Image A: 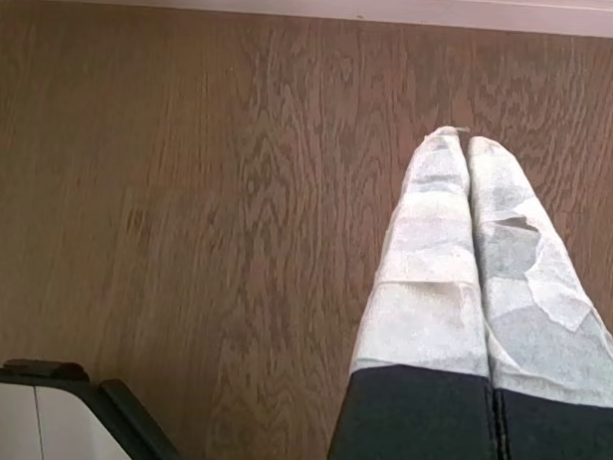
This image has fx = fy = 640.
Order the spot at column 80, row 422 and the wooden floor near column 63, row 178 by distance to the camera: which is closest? the spot at column 80, row 422
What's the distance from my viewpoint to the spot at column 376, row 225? 27.9in
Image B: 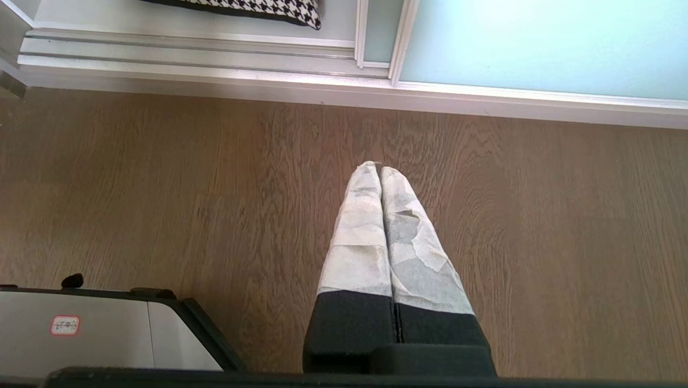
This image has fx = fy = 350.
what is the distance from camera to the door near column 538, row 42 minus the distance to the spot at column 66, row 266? -4.4in
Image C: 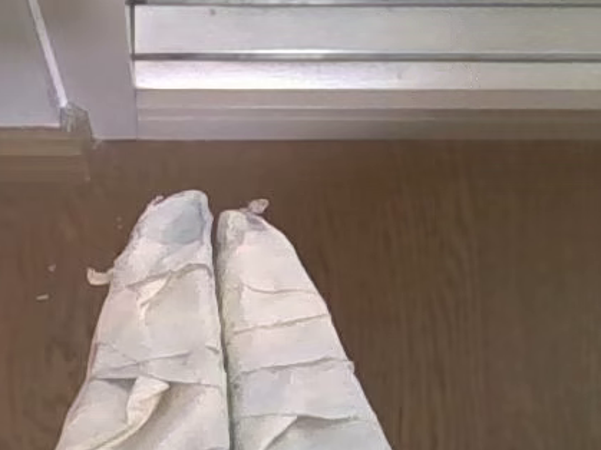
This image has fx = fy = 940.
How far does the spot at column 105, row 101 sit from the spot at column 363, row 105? 7.1in
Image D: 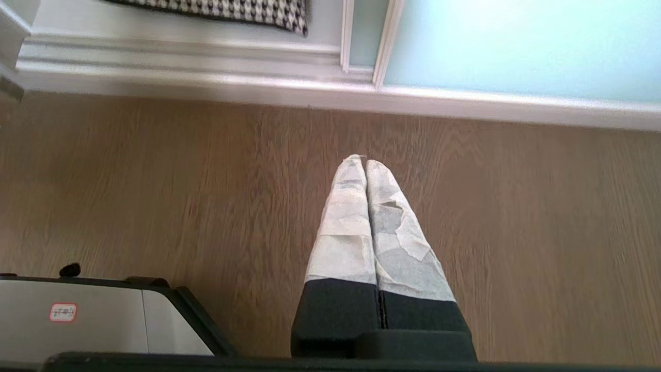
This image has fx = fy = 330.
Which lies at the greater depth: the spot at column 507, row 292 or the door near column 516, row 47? the spot at column 507, row 292
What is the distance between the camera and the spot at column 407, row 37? 21.4in
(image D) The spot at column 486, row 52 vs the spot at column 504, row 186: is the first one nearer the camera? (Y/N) Y
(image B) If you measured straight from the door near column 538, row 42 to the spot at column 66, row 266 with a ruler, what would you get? 37.3in
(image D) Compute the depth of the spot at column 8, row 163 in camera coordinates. 28.2in
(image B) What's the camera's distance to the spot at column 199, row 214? 27.7in
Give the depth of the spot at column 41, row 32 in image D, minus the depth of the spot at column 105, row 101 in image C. 4.1in
